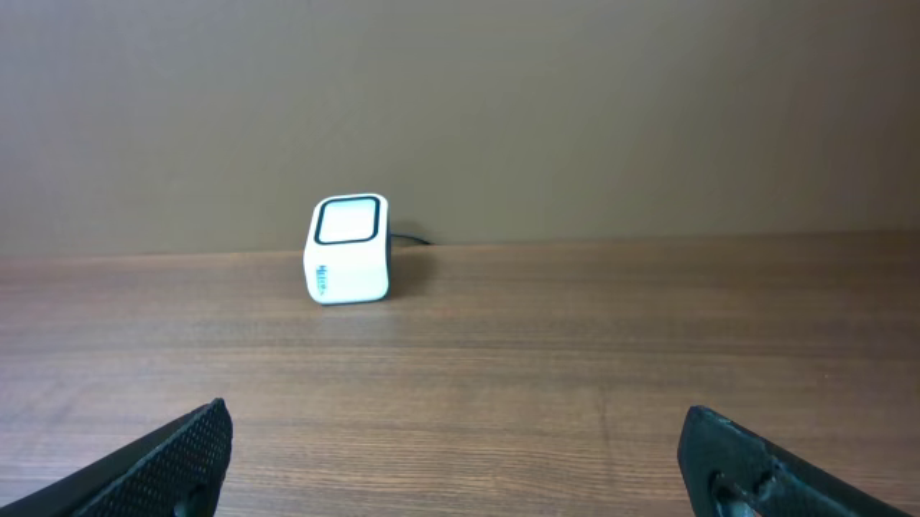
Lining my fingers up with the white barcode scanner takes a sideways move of 12.0 cm to the left.
